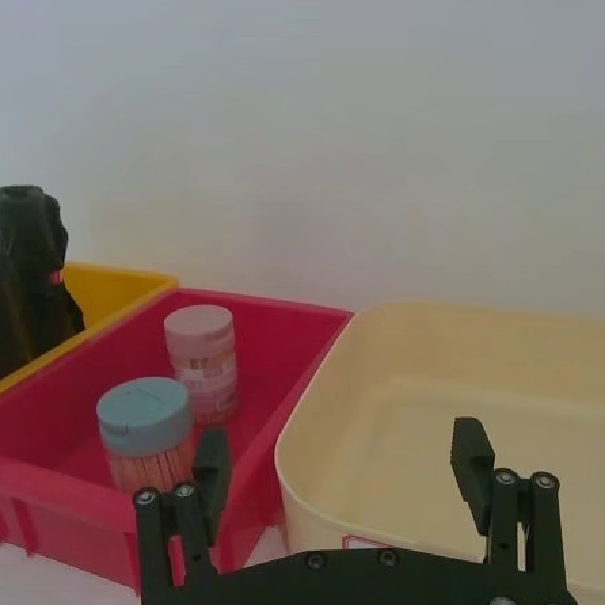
| the grey-blue lid located at (144, 414) - width | 5cm |
| farthest of the grey-blue lid located at (144, 414) and the pink-lidded jar located at (201, 335) | the pink-lidded jar |
